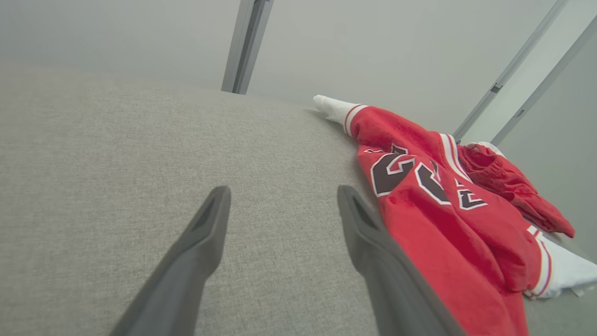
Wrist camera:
In this image, the depth of the spot at (x=282, y=117) is roughly 0.356 meters.
The real-world distance between the spot at (x=585, y=132) and the spot at (x=282, y=117) is approximately 0.980 meters.
The spot at (x=585, y=132) sits 0.790 meters from the camera.
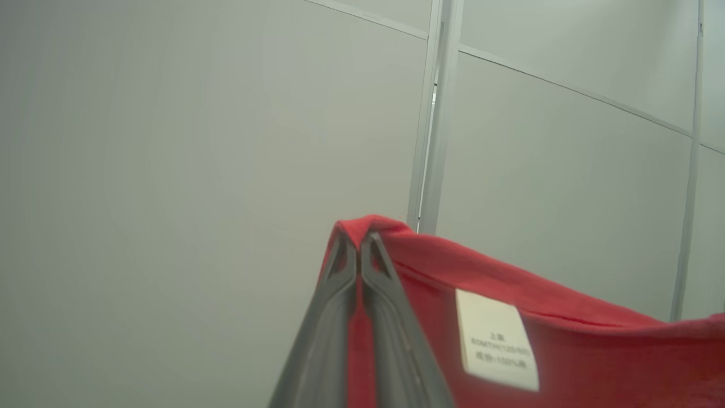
In this image, the depth of the spot at (x=197, y=232) is roughly 0.466 meters.
The real-world distance between the spot at (x=665, y=58) and the spot at (x=465, y=42) is approximately 0.726 meters.
The spot at (x=133, y=229) sits 0.431 meters from the camera.
